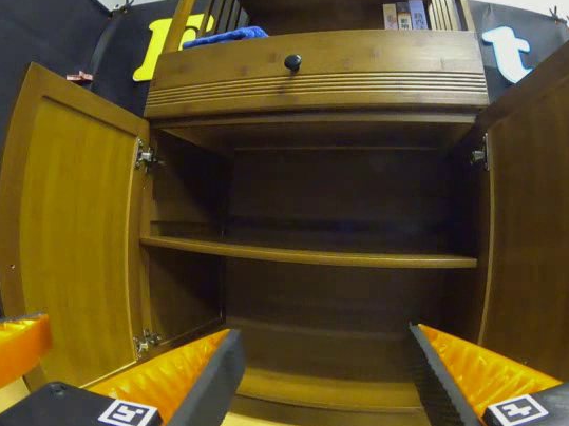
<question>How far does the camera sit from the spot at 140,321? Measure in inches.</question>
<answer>21.3 in</answer>
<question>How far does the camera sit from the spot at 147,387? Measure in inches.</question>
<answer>3.9 in</answer>
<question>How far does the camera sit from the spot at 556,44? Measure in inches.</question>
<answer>33.2 in</answer>
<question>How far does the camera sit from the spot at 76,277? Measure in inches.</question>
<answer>15.3 in</answer>
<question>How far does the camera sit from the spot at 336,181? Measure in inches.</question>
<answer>33.0 in</answer>
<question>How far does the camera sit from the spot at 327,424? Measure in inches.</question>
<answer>19.8 in</answer>
